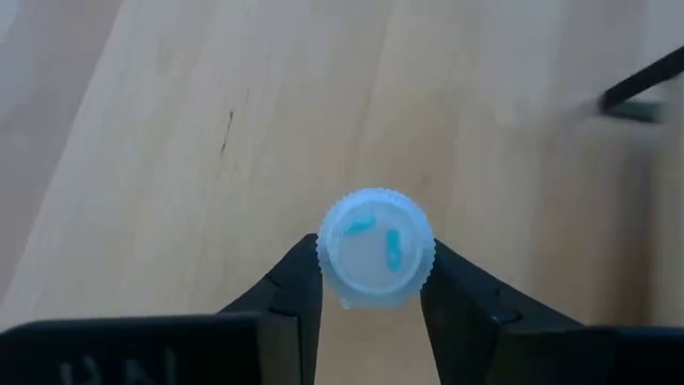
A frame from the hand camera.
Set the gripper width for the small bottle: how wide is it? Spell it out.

Three centimetres.

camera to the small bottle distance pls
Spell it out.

Nine centimetres.

